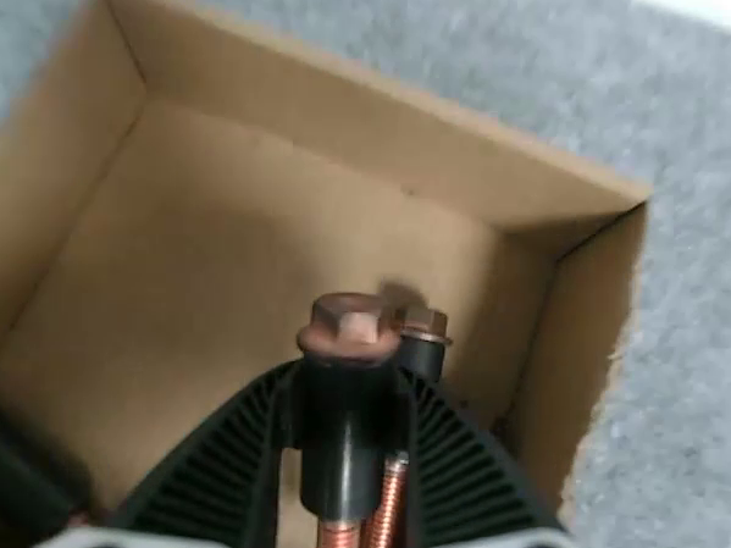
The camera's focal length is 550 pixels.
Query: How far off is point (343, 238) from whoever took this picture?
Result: 18.5 centimetres
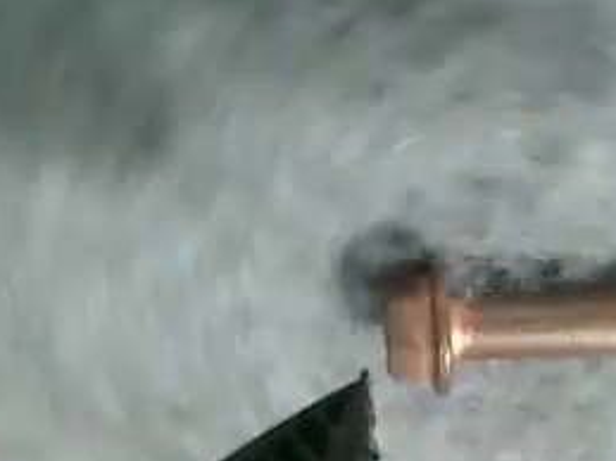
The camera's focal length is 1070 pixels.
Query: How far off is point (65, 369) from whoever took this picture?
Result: 19.1 centimetres
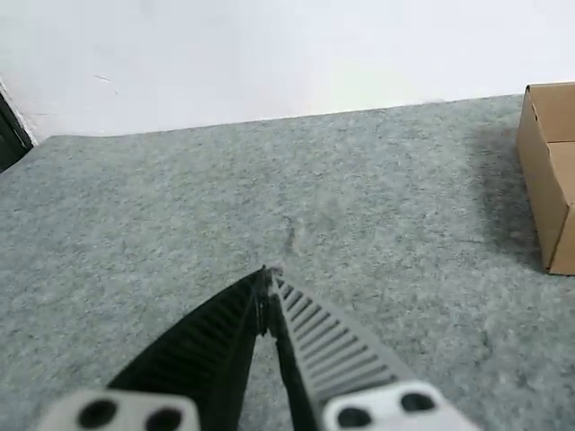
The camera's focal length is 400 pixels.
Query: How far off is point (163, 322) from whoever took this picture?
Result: 26.2 centimetres
